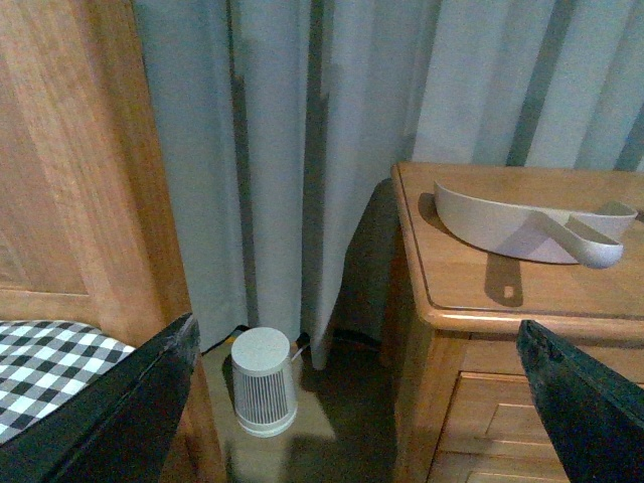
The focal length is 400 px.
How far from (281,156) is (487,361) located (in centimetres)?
45.7

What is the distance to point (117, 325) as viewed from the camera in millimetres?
345

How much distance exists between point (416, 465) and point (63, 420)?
0.558 metres

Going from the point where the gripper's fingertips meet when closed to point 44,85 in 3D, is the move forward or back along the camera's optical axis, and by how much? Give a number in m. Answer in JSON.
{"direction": "forward", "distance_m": 0.143}

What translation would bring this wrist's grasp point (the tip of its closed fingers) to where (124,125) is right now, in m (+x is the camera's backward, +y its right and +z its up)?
(-0.164, -0.140, 0.103)

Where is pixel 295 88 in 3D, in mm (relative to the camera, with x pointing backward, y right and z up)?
(-649, -42, 258)

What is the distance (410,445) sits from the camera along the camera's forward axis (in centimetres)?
51.1

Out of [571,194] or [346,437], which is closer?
[571,194]

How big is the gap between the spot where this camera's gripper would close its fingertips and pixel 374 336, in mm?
897

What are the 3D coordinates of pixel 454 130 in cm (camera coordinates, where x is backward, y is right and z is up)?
(-67.4, 22.4, 19.7)

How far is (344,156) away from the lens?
66.0 centimetres

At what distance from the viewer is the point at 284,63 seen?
2.011 ft

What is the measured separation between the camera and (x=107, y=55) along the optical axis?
0.243 metres

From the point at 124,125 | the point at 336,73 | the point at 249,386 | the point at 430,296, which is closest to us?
the point at 124,125

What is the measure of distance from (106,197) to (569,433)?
29.3cm

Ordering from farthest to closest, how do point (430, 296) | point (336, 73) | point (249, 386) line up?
1. point (249, 386)
2. point (336, 73)
3. point (430, 296)

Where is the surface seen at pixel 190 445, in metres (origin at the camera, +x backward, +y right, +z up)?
(-0.416, -0.137, -0.207)

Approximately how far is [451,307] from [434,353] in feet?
0.202

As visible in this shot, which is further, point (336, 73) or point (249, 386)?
point (249, 386)

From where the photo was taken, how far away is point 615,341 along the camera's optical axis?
385mm

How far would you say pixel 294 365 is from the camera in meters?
0.945

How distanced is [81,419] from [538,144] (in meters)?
0.760

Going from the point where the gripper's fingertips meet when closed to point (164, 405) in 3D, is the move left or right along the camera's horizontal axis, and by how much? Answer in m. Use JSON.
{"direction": "left", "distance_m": 0.042}

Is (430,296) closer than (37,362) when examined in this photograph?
No

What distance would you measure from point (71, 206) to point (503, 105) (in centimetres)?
64.1

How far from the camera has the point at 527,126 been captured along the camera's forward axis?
0.678 meters

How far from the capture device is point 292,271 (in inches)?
32.67
